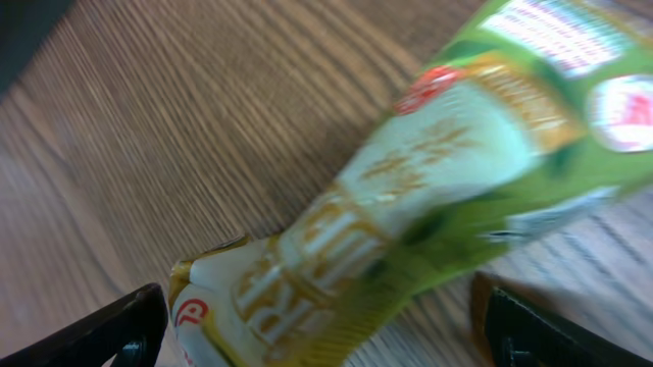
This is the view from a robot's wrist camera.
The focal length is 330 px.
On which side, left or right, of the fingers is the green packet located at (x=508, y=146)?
Right
